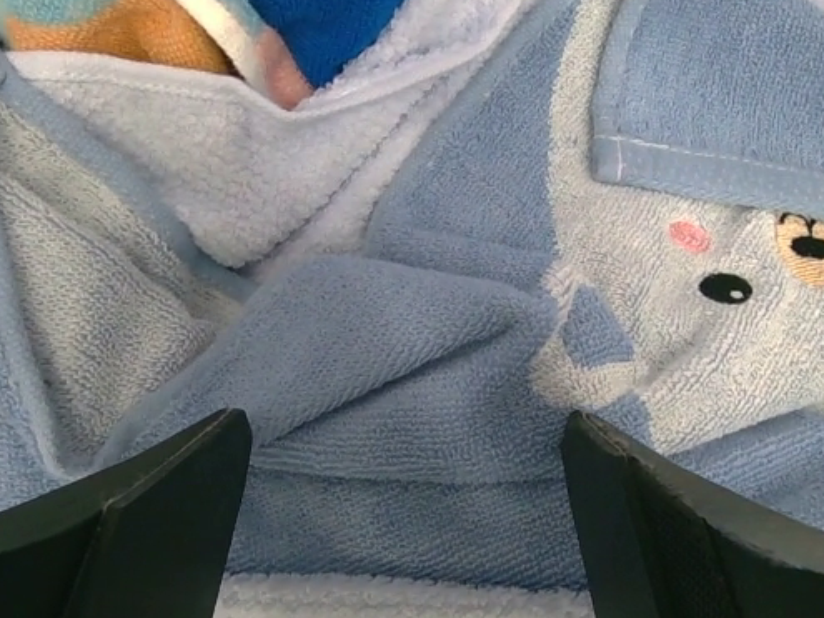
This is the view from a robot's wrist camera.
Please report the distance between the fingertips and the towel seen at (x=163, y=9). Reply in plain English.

The distance from the fingertips to the towel seen at (x=163, y=9) is 109 millimeters.

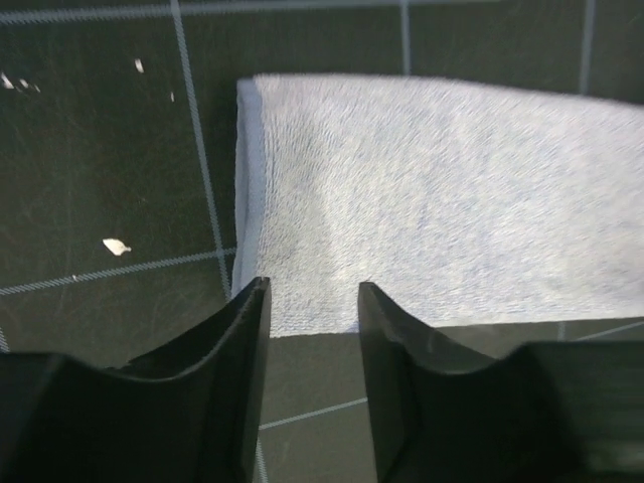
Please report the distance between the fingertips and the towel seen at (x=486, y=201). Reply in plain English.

The distance from the fingertips to the towel is 116 millimeters.

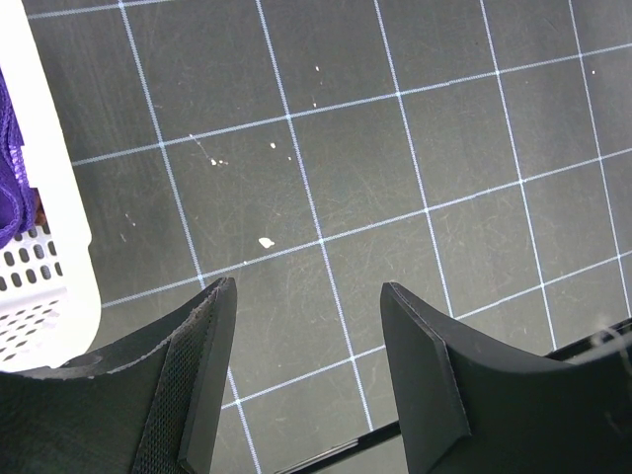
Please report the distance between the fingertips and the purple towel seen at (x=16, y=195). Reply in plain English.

The distance from the fingertips to the purple towel is 181 millimeters.

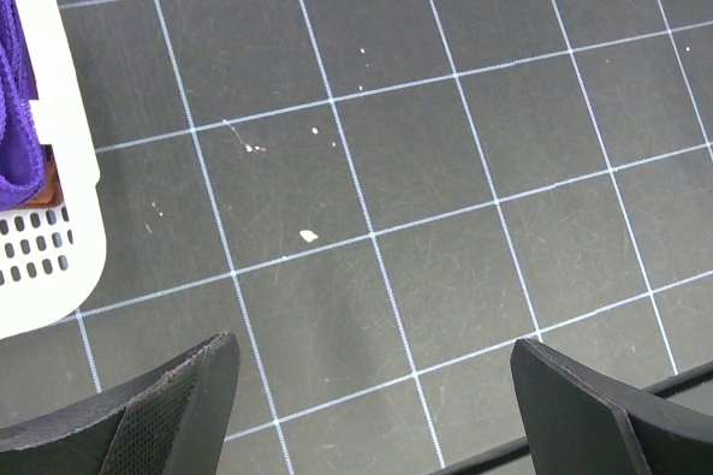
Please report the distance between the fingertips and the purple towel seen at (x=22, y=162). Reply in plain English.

The distance from the fingertips to the purple towel is 229 millimeters.

